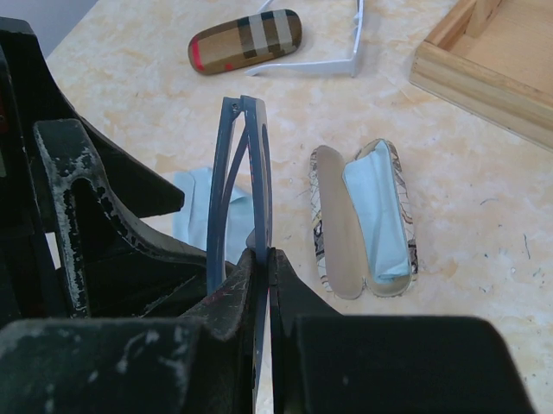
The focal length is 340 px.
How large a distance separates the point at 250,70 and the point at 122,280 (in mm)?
396

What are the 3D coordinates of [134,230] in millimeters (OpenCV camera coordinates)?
(-46, 7, 108)

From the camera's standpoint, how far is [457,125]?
0.382m

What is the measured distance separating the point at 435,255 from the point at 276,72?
30.7 centimetres

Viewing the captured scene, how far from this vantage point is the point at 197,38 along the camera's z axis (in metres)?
0.460

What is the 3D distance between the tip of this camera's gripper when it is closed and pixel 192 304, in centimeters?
4.6

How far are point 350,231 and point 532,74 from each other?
11.23 inches

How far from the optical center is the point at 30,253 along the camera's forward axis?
11.0cm

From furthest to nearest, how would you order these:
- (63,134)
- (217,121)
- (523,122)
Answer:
(217,121), (523,122), (63,134)

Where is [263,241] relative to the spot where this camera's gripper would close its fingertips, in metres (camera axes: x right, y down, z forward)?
(-0.001, -0.008, -0.022)

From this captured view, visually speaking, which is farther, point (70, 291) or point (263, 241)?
point (263, 241)

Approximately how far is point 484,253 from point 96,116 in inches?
20.62

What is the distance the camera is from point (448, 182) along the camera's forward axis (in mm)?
360

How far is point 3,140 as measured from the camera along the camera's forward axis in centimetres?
10.9

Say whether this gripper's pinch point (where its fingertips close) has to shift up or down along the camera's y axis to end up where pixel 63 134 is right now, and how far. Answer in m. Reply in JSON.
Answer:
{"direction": "up", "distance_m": 0.039}

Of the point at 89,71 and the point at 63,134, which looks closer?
the point at 63,134

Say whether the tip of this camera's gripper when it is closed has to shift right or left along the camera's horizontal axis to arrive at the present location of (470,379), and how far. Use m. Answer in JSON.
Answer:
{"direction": "right", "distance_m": 0.021}

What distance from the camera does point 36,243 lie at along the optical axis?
0.112 metres

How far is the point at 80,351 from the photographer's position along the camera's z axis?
32 millimetres

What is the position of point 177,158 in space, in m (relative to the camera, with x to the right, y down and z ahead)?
(-0.127, -0.066, 0.435)

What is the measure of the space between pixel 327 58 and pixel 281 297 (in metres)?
0.431

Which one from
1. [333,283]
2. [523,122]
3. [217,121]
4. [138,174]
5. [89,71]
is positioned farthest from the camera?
[89,71]

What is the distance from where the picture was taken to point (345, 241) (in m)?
0.330

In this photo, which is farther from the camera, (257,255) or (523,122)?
(523,122)

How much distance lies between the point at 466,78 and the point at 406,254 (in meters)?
0.206

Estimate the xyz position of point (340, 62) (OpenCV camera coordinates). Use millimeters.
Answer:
(76, -177, 405)

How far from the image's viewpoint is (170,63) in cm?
50.1
